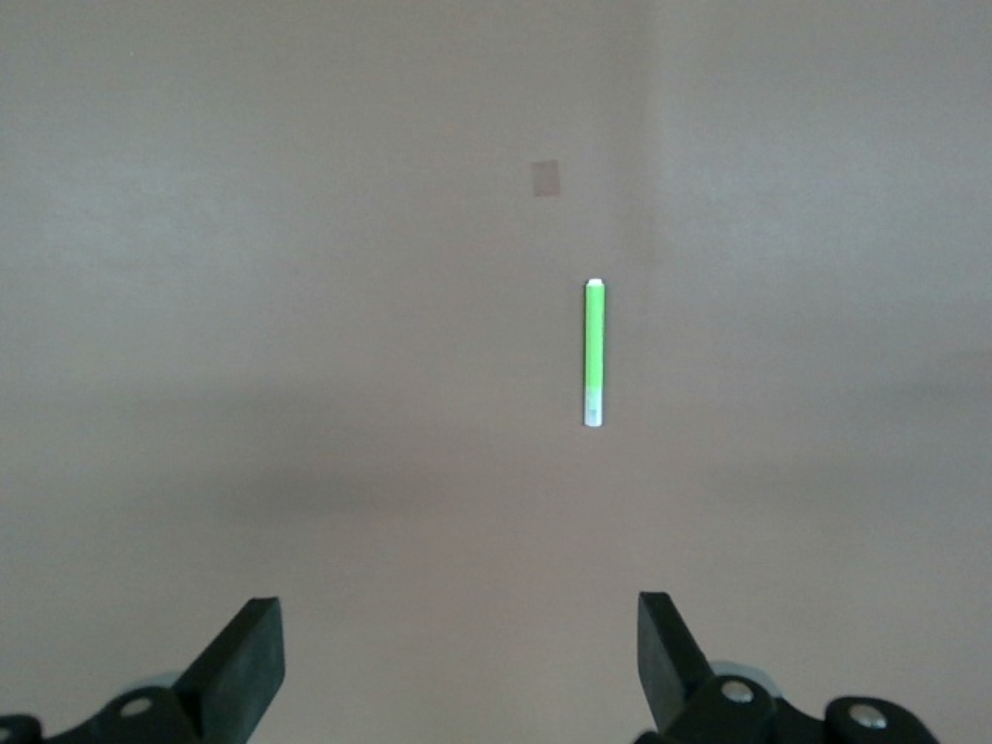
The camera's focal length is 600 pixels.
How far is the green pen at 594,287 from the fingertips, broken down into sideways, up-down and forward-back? 9.2 cm right, 11.0 cm up and 37.8 cm forward, relative to the hand.
